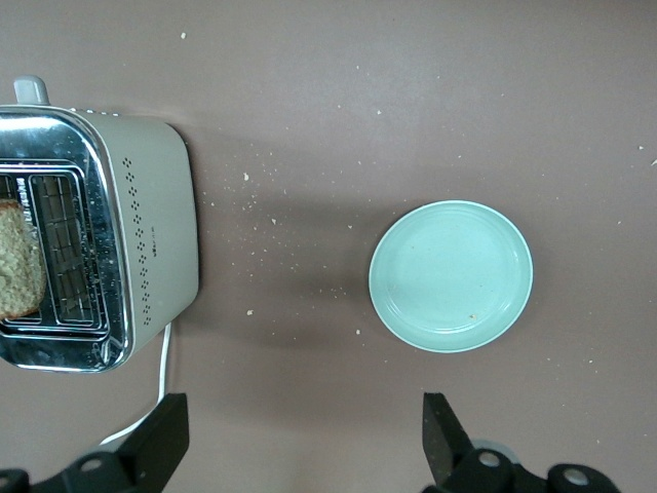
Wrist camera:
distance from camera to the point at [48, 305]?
I'd say 37.4 centimetres.
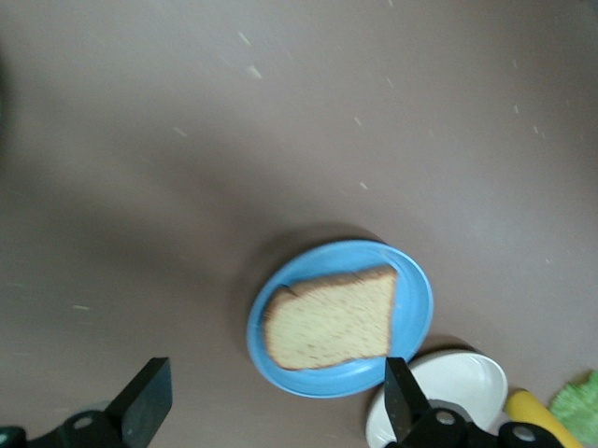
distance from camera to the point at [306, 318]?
I'd say 36.6 centimetres.
